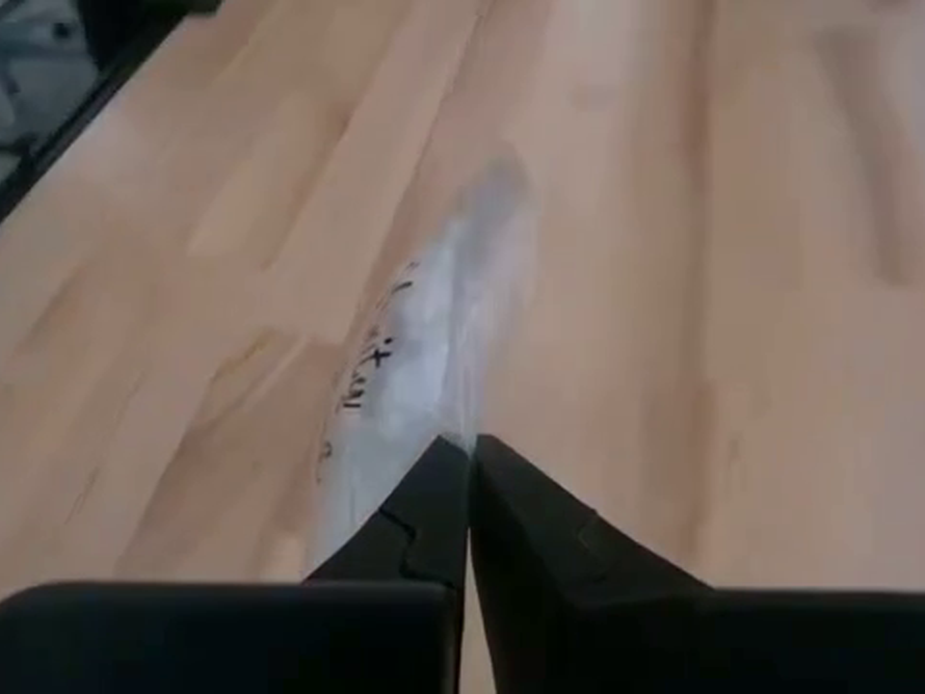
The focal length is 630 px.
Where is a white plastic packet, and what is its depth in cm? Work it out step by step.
Pixel: (411, 382)
Endpoints: (363, 347), (482, 386)
Size in pixels = √((482 - 363)² + (386 - 347)²) = 125 px
Physical size ≈ 2.4 cm
Depth = focal length · physical size / size in pixels = 630 · 2.4 / 125 = 12.1 cm
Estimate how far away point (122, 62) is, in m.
0.385
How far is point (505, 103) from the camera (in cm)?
33.7
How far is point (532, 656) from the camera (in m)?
0.067
